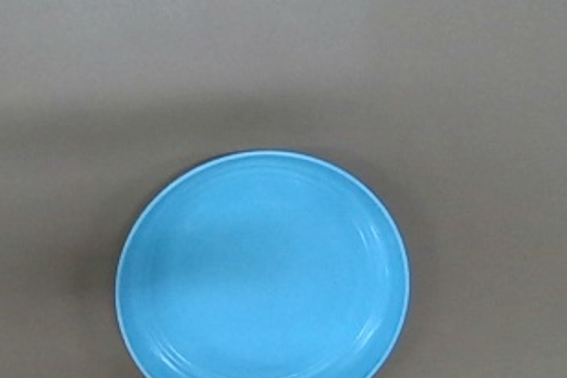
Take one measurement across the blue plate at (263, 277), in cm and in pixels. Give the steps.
True size ≈ 19.7 cm
Edge pixels: (116, 288), (408, 288)
Size in pixels = 408 − 116 = 292 px
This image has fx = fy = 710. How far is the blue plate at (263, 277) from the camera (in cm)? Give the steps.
Depth = focal length × true size / size in pixels = 710 × 19.7 / 292 = 47.9 cm
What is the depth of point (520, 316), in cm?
51.3
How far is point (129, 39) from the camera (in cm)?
45.9
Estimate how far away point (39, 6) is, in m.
0.45
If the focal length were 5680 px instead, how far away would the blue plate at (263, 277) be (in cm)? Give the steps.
Depth = focal length × true size / size in pixels = 5680 × 19.7 / 292 = 383.2 cm
